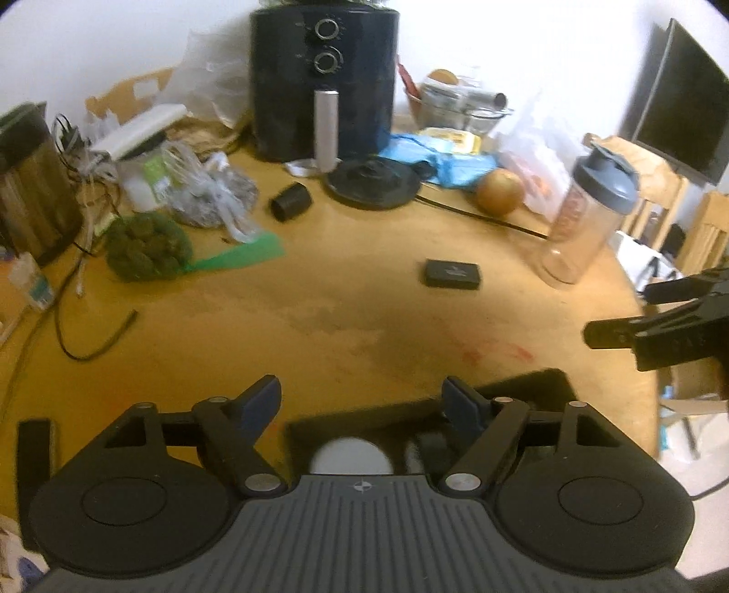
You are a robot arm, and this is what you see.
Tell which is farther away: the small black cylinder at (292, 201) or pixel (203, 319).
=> The small black cylinder at (292, 201).
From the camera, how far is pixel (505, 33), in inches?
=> 22.4in.
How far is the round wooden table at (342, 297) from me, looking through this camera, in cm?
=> 35.5cm.
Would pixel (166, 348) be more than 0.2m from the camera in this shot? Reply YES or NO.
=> YES.
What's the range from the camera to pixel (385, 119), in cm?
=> 49.6cm.
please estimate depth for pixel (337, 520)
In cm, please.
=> 5.1cm.
